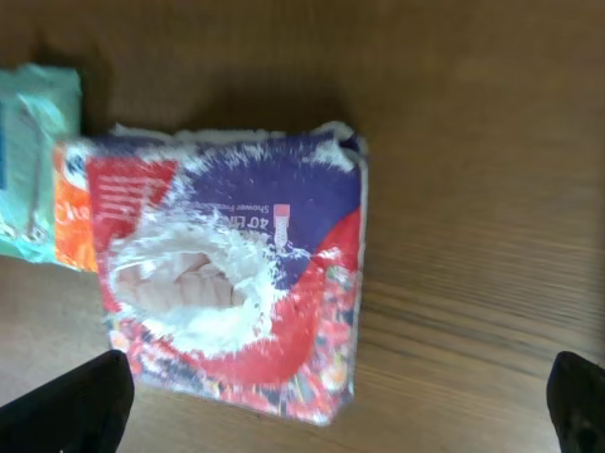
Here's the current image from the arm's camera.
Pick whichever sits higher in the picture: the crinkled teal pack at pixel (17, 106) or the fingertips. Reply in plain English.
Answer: The crinkled teal pack at pixel (17, 106) is higher in the picture.
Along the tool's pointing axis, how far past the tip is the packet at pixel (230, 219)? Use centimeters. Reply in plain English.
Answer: The approach depth from the fingertips to the packet at pixel (230, 219) is about 7.4 cm.
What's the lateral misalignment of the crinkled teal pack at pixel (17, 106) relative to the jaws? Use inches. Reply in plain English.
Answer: The left/right displacement of the crinkled teal pack at pixel (17, 106) relative to the tool tip is 6.8 in left.
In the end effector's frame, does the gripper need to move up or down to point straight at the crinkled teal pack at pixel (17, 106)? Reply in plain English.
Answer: To aim directly at the crinkled teal pack at pixel (17, 106), the end effector must shift, in its own frame, up.
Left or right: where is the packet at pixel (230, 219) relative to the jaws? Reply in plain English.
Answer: The lateral correction needed for the packet at pixel (230, 219) is to the left.
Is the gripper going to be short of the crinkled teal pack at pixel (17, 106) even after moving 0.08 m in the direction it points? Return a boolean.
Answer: true
